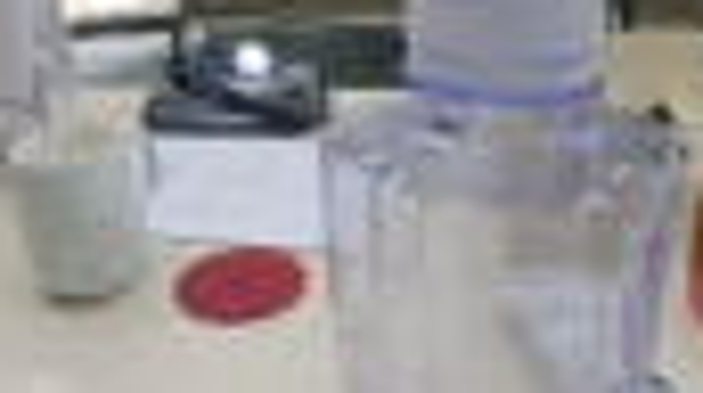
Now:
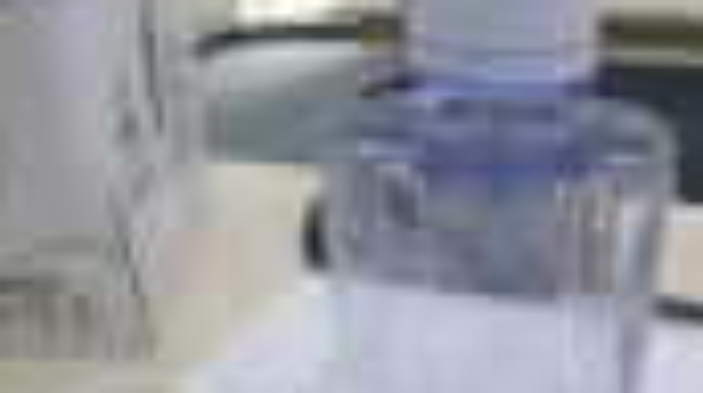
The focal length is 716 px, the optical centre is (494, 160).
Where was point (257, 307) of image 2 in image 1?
[116, 153]
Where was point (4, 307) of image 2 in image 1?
out of view
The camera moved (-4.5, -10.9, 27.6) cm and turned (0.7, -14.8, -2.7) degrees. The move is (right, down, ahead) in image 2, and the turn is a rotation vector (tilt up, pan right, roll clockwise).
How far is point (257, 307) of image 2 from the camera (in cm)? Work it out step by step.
Match in image 1: (116, 153)
Lens distortion: too large to triangulate
Depth ≈ 44.7 cm
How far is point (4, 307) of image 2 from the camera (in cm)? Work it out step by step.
Match in image 1: out of view, so can't triangulate
Depth ≈ 36.1 cm
